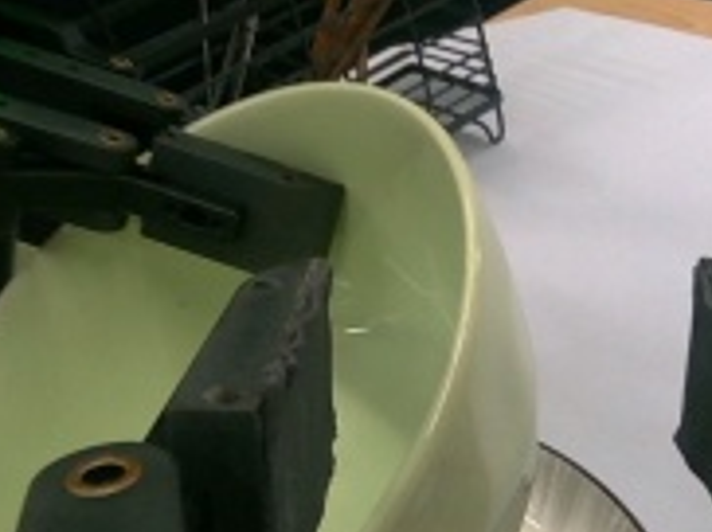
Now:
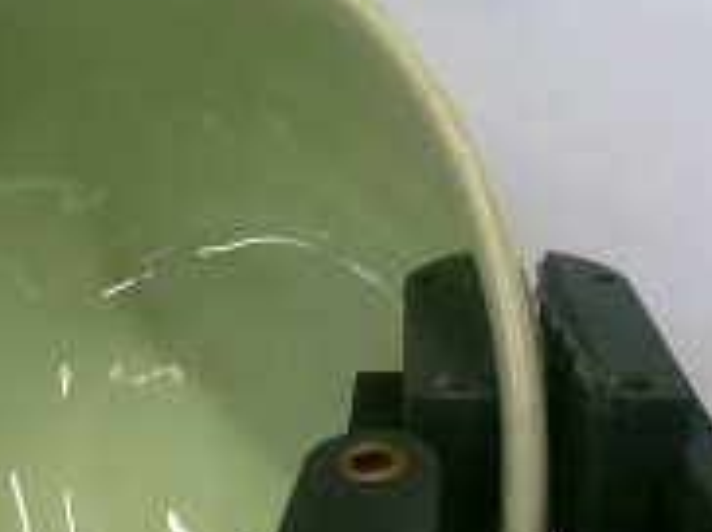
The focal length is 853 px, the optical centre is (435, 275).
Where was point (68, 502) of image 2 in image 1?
out of view
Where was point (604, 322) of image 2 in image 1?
on the gripper
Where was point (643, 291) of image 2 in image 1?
out of view
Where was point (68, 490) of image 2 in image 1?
out of view
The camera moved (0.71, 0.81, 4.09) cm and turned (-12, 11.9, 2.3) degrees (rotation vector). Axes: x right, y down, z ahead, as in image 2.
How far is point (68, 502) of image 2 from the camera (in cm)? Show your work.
In image 1: out of view, so can't triangulate
Depth by eye: about 13.2 cm
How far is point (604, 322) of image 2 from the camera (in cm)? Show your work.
In image 1: it moves with the camera, so can't triangulate
Depth by eye: about 8.3 cm
